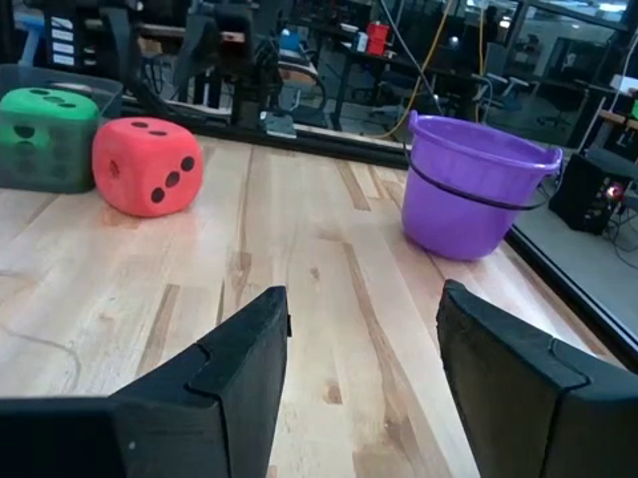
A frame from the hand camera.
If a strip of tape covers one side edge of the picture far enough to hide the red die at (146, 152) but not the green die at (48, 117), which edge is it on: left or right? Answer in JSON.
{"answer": "right"}
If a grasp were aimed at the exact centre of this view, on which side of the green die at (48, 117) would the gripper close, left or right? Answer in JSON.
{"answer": "right"}
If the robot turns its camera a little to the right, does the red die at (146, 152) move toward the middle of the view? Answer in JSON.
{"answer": "no"}
